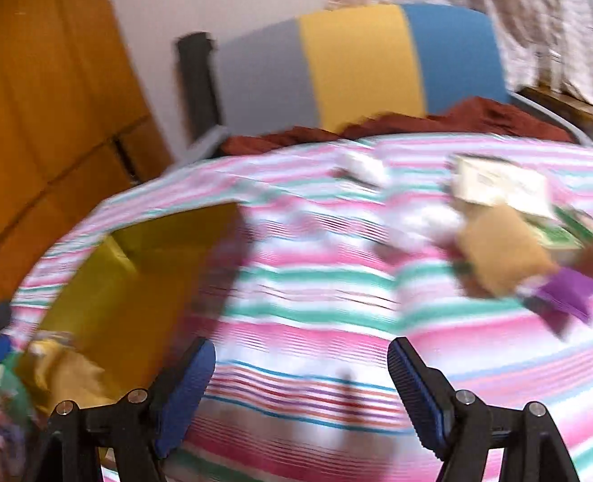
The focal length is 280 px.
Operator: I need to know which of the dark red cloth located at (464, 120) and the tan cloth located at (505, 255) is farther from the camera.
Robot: The dark red cloth, it's more distant.
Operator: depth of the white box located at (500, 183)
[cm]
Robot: It's about 19.4 cm away.
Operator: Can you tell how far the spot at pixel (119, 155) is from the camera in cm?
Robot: Close to 102.1 cm.
